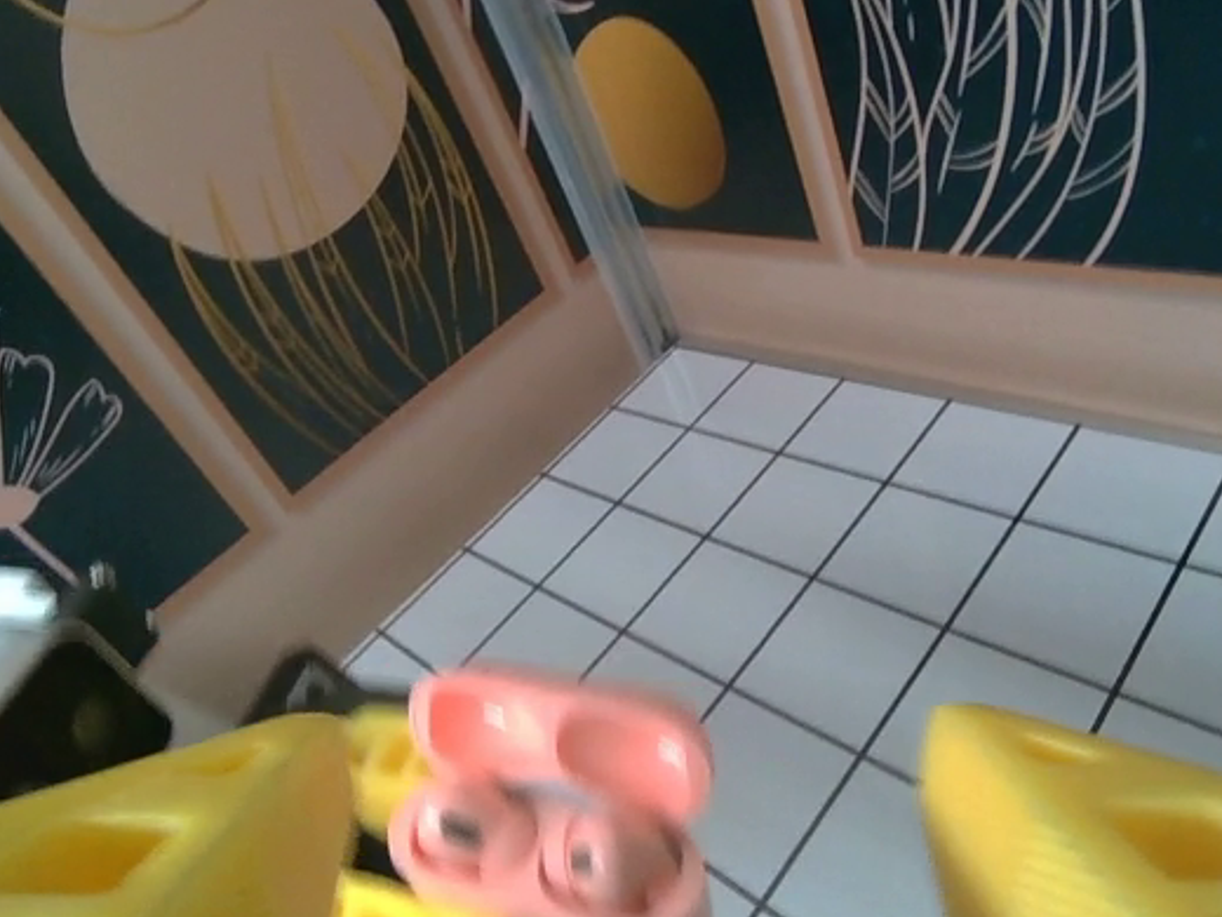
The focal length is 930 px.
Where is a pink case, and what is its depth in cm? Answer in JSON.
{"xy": [508, 727], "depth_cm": 17.3}
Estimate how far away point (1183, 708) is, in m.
0.48
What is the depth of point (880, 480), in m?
0.69
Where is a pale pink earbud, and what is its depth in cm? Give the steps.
Position in the image: (607, 861)
Opposite edges: (544, 861), (680, 861)
Apparent size = 680 - 544 = 136 px
True size ≈ 2.3 cm
Distance = focal length × true size / apparent size = 930 × 2.3 / 136 = 15.7 cm
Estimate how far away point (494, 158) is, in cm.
84.2
